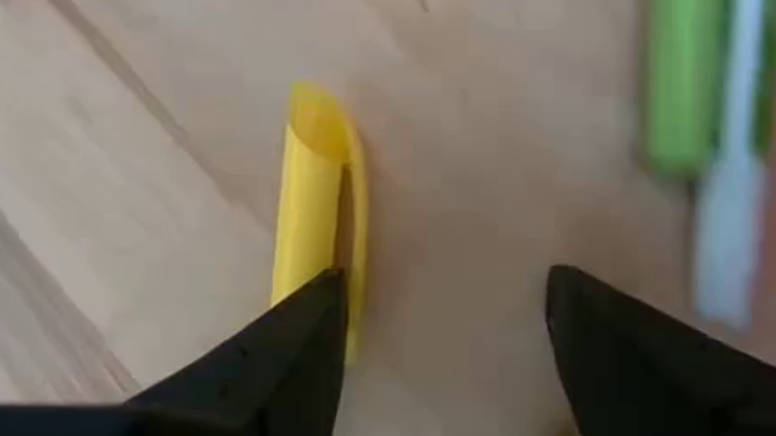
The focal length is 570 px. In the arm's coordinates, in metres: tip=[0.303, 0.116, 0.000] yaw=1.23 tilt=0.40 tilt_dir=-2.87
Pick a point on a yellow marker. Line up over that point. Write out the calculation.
Yellow marker: at (315, 197)
Spot straight below the gripper: (448, 277)
Offset right in the picture ≈ -0.026 m
Offset up in the picture ≈ 0.016 m
Picture right, in the arm's axes = (cos(yaw), sin(yaw)) = (cos(1.23), sin(1.23)) = (0.334, 0.942)
Picture up, in the arm's axes = (-sin(yaw), cos(yaw)) = (-0.942, 0.334)
Move = offset right × picture right + offset up × picture up = -0.026 × (0.334, 0.942) + 0.016 × (-0.942, 0.334) = (-0.024, -0.019) m
New position = tip + move = (0.303, 0.116) + (-0.024, -0.019) = (0.279, 0.097) m
Length of the move = √((-0.024)² + (-0.019)²) = 0.031 m
Lined up before the move (within 0.02 m)? 0.031 ≥ 0.02, so no
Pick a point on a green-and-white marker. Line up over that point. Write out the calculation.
Green-and-white marker: at (695, 48)
Spot straight below the gripper: (448, 277)
Offset right in the picture ≈ 0.043 m
Offset up in the picture ≈ 0.044 m
Picture right, in the arm's axes = (cos(yaw), sin(yaw)) = (cos(1.23), sin(1.23)) = (0.334, 0.942)
Picture up, in the arm's axes = (-sin(yaw), cos(yaw)) = (-0.942, 0.334)
Move = offset right × picture right + offset up × picture up = 0.043 × (0.334, 0.942) + 0.044 × (-0.942, 0.334) = (-0.027, 0.055) m
New position = tip + move = (0.303, 0.116) + (-0.027, 0.055) = (0.276, 0.171) m
Length of the move = √((-0.027)² + 0.055²) = 0.061 m
Lined up before the move (within 0.02 m)? 0.061 ≥ 0.02, so no
